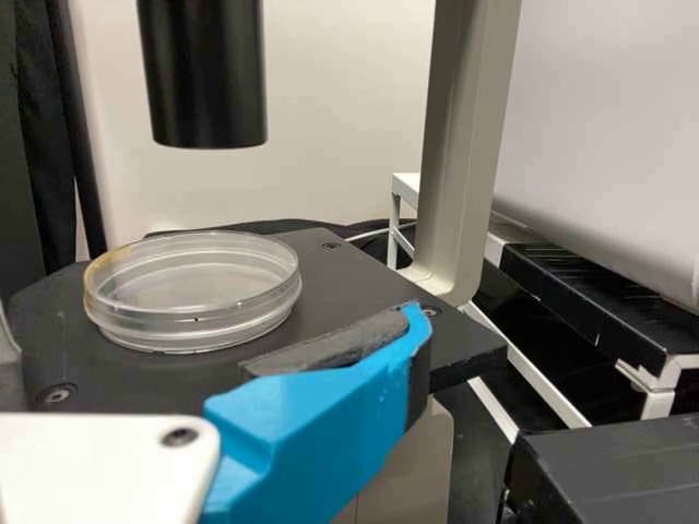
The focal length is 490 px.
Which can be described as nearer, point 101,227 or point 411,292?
point 411,292

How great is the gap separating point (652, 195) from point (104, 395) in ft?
1.010

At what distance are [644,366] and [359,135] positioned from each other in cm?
86.1

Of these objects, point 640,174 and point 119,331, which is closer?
point 119,331

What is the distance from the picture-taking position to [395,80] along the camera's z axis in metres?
1.021

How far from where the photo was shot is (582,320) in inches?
12.13

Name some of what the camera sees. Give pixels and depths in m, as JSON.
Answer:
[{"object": "dish", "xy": [194, 289], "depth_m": 0.246}, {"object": "stage", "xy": [360, 274], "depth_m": 0.284}]

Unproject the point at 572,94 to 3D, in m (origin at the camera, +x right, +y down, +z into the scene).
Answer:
(0.166, -0.119, 0.362)

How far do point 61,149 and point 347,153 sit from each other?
55.8 cm

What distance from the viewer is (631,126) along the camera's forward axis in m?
0.312

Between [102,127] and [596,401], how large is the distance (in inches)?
37.40

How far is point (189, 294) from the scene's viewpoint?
24.2 cm

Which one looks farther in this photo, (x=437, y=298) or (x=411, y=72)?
(x=411, y=72)

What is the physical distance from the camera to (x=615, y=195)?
324 mm

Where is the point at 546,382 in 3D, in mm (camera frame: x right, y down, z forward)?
(152, 94, 373)

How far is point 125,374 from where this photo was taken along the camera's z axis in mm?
194

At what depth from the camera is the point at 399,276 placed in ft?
0.926

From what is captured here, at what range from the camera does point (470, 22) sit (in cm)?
24.8
